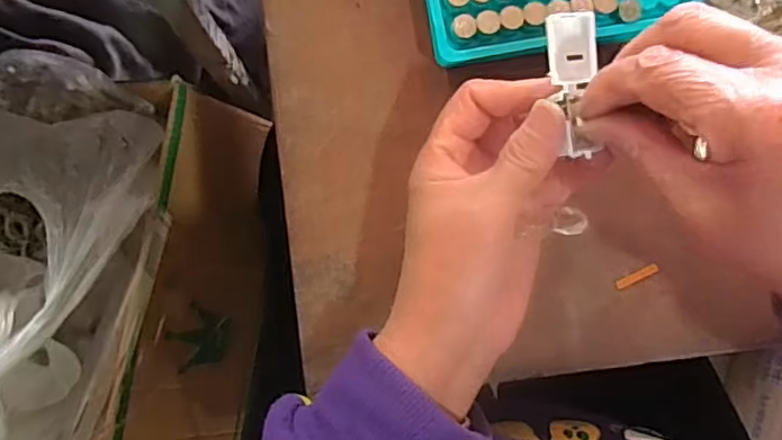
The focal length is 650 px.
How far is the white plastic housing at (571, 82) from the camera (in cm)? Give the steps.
Endpoints: (570, 12), (579, 158)
Real size ≈ 5.8 cm
Size in the image = √((579 − 570)² + (158 − 12)²) = 146 px
Depth = focal length × real size / size in the image = 650 × 5.8 / 146 = 25.8 cm
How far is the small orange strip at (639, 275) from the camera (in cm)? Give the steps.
Endpoints: (615, 287), (658, 267)
Real size ≈ 2.3 cm
Size in the image = √((658 − 615)² + (287 − 267)²) = 47 px
Depth = focal length × real size / size in the image = 650 × 2.3 / 47 = 31.8 cm
